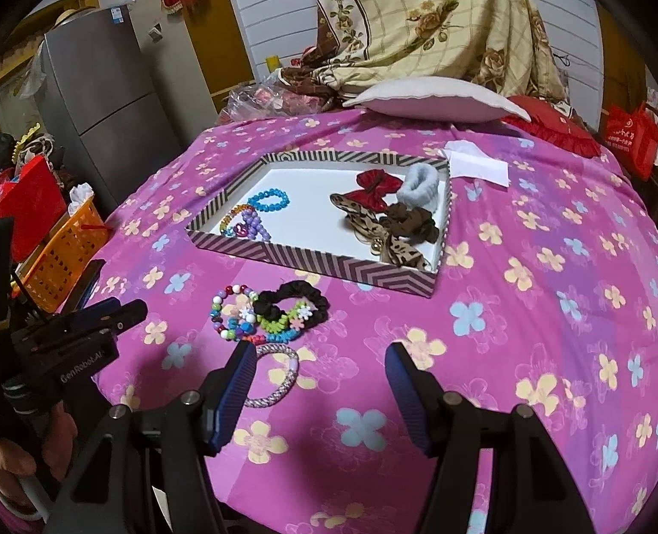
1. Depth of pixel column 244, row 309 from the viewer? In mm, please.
255
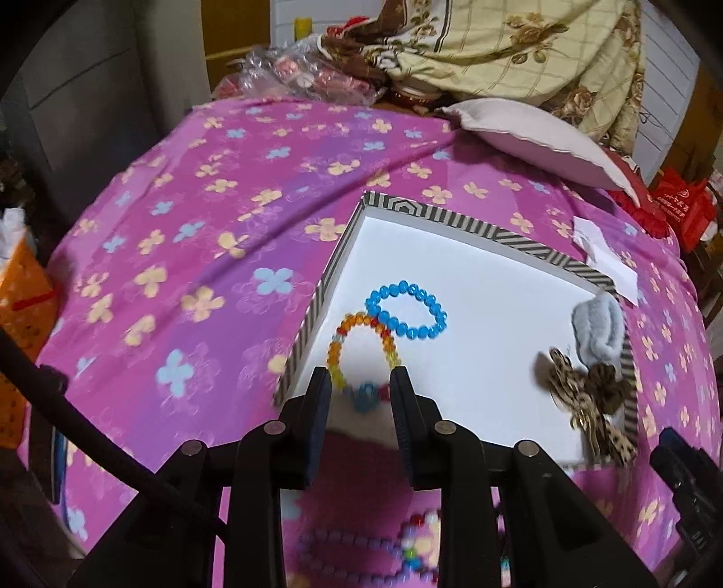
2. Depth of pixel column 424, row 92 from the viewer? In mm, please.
590
